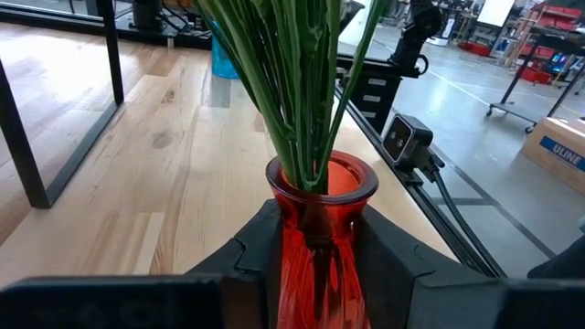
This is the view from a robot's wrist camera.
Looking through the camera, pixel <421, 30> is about 70 cm away.
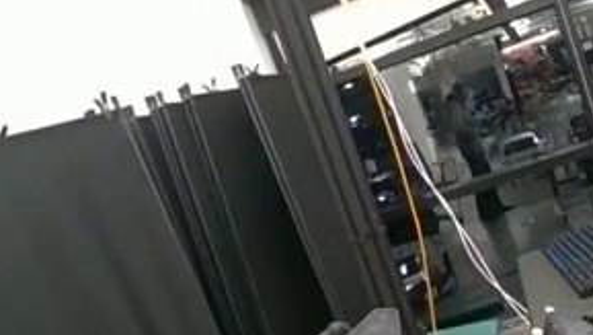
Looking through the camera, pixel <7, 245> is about 231 cm away.
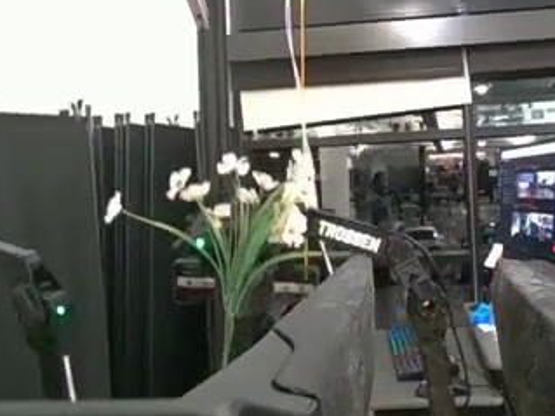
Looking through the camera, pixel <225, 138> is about 88 cm away.
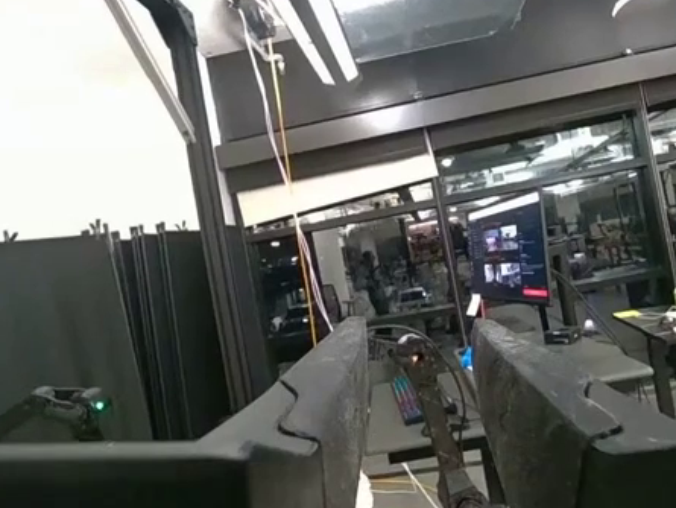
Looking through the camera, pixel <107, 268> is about 264 cm away.
